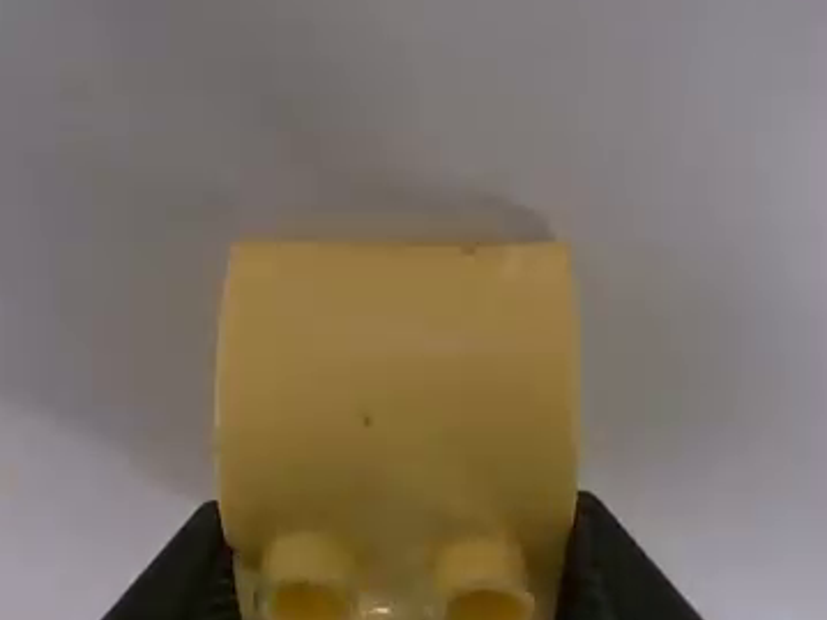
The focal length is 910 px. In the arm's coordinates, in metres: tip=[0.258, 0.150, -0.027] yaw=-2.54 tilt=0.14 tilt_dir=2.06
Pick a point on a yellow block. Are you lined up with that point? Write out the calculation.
Yellow block: at (395, 434)
Spot straight below the gripper: (396, 547)
Gap right in the picture ≈ 0.000 m
Gap up in the picture ≈ 0.024 m
Picture right, in the arm's axes = (cos(yaw), sin(yaw)) = (cos(-2.54), sin(-2.54)) = (-0.824, -0.566)
Picture up, in the arm's axes = (-sin(yaw), cos(yaw)) = (0.566, -0.824)
Move = gap right * picture right + gap up * picture up = 0.000 * (-0.824, -0.566) + 0.024 * (0.566, -0.824) = (0.014, -0.020) m
New position = tip + move = (0.258, 0.150) + (0.014, -0.020) = (0.272, 0.130) m
Distance to move = sqrt(0.014^2 + (-0.020)^2) = 0.024 m
Lined up (within 0.02 m)? 0.024 >= 0.02, so no
